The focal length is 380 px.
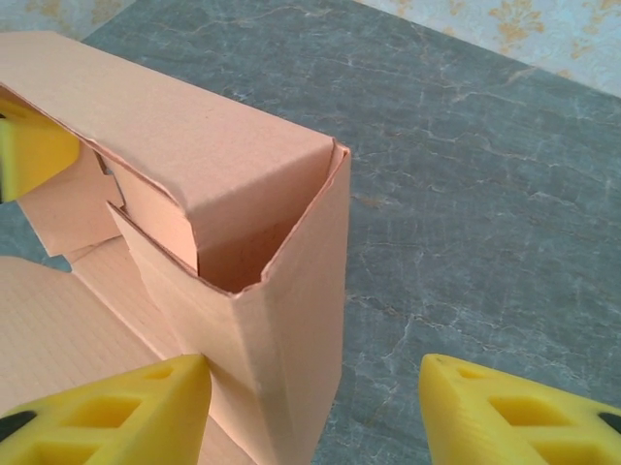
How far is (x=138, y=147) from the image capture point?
0.08m

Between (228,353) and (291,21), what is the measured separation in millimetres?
533

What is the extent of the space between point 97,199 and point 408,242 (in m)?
0.25

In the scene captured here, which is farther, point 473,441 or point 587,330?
point 587,330

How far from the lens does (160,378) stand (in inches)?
3.07

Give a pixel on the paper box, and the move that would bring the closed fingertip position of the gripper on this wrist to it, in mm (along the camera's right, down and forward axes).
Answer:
(244, 194), offset (-14, -42, -22)

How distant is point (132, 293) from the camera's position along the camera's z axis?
182mm

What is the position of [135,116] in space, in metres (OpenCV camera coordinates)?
(-0.042, -0.027, 0.089)

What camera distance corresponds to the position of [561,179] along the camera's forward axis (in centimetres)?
35.5

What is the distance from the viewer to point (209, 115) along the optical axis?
91 mm

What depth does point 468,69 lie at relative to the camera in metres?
0.43

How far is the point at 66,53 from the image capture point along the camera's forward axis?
0.415 ft

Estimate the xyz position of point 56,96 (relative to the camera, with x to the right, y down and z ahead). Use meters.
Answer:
(-0.067, -0.035, 0.097)

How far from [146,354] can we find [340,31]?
46.7 centimetres

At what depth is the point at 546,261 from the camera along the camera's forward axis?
322 mm

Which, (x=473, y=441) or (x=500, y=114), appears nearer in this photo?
(x=473, y=441)

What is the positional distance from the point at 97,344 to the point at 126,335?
0.01 meters
